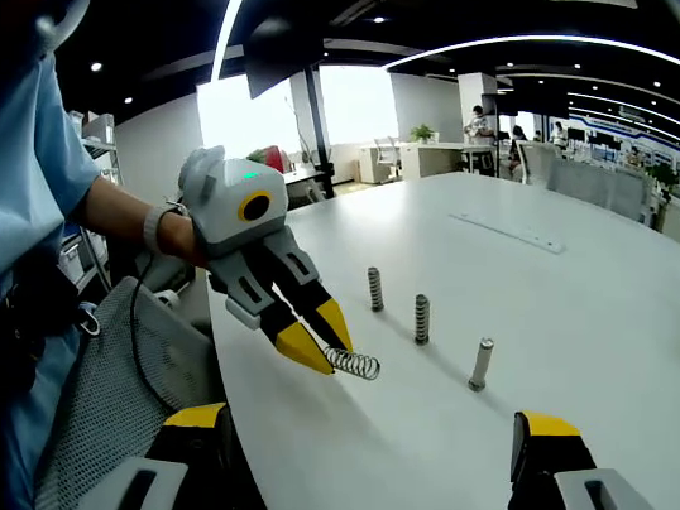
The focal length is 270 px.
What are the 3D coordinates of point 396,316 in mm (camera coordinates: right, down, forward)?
(70, 76, 323)

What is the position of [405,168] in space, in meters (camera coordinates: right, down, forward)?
(0.909, -1.263, 3.653)

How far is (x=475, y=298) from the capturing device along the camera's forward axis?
12.73 inches

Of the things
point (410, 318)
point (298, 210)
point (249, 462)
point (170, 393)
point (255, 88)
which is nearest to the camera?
point (249, 462)

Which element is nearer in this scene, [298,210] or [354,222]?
[354,222]

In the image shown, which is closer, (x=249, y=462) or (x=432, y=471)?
(x=432, y=471)

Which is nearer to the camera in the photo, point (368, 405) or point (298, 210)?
point (368, 405)

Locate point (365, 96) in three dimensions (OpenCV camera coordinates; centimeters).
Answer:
(39.9, -287.9, 423.0)

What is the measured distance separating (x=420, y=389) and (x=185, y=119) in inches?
188.52

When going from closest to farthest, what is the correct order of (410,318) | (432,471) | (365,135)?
(432,471) → (410,318) → (365,135)

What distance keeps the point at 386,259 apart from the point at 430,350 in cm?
22.5

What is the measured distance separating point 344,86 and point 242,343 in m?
4.86

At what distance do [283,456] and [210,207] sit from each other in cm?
20.6

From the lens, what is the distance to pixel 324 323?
0.679 feet

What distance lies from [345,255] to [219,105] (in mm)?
4307

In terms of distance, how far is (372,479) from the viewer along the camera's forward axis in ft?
0.49

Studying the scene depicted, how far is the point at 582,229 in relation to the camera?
0.47 metres

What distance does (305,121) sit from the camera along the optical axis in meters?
4.00

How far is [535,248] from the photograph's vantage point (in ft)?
1.38

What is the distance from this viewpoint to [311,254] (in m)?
0.54

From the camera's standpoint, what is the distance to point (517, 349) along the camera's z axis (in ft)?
0.75

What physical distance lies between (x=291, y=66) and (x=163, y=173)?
387.5 centimetres

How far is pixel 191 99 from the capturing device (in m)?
3.37
